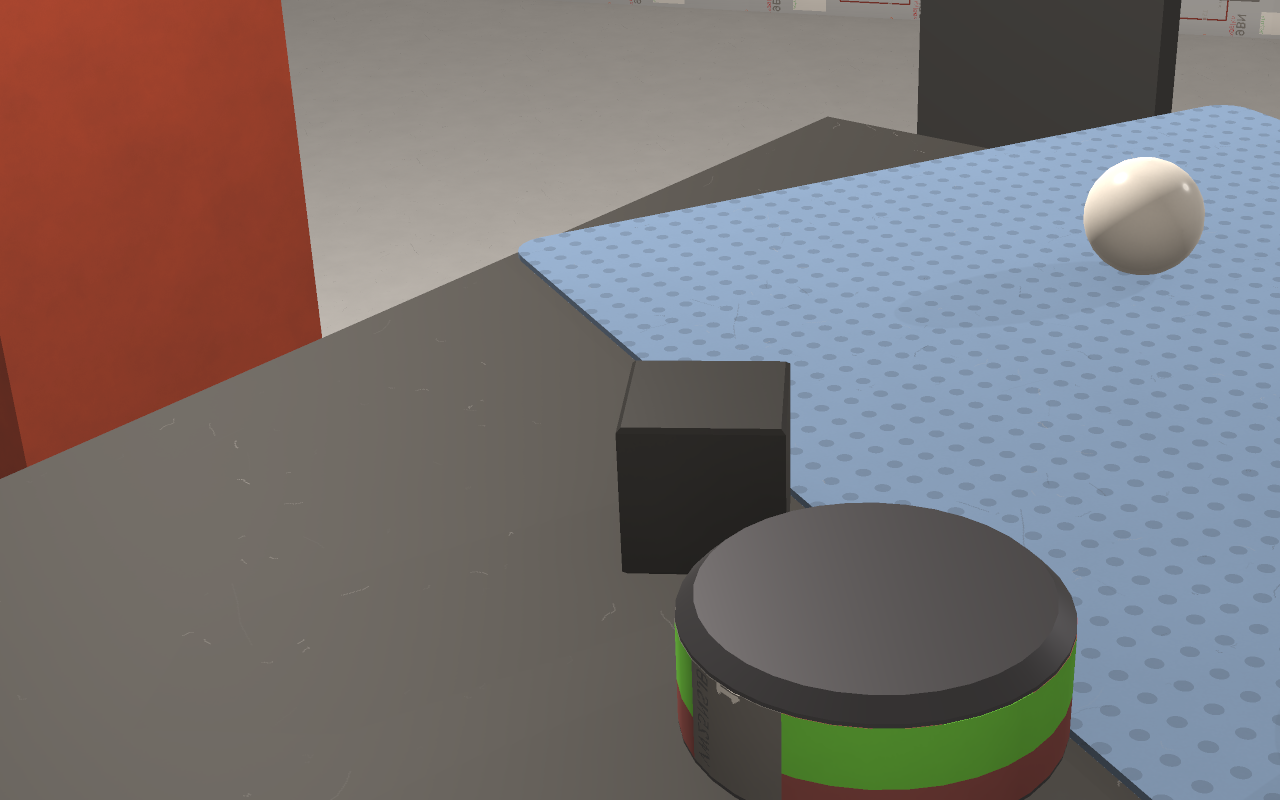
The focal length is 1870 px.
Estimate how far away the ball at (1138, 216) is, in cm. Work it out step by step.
True size ≈ 3.9 cm
Edge pixels: (1084, 216), (1204, 216)
Size in pixels = 1204 - 1084 = 120 px
Depth = focal length * true size / size in pixels = 1870 * 3.9 / 120 = 60.8 cm
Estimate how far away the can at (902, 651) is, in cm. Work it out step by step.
True size ≈ 8.2 cm
Edge pixels: (676, 651), (1075, 651)
Size in pixels = 1075 - 676 = 399 px
Depth = focal length * true size / size in pixels = 1870 * 8.2 / 399 = 38.4 cm
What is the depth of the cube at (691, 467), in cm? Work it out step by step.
True size ≈ 4.3 cm
Edge pixels: (617, 467), (790, 467)
Size in pixels = 790 - 617 = 173 px
Depth = focal length * true size / size in pixels = 1870 * 4.3 / 173 = 46.5 cm
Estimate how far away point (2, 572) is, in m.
0.491
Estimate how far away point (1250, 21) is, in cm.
378.3
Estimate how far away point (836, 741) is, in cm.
36.4
